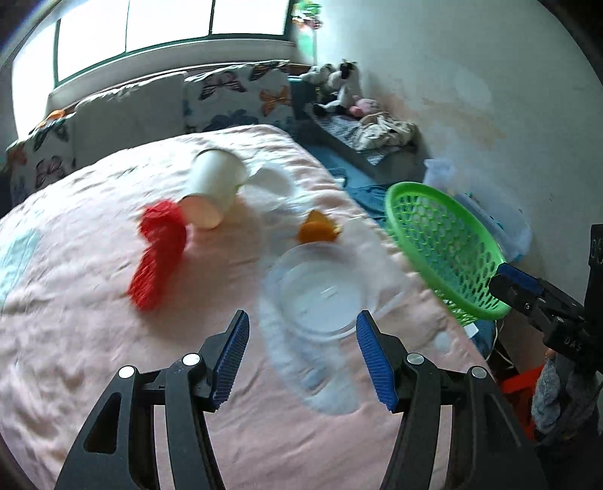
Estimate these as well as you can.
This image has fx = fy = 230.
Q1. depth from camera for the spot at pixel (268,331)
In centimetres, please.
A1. Approximately 18.5 cm

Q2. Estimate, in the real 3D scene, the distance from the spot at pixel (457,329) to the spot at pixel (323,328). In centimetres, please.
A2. Approximately 15.4 cm

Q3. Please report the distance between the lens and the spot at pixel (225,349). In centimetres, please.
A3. Approximately 8.4 cm

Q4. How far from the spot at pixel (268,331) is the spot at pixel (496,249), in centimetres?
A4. Approximately 42.7 cm

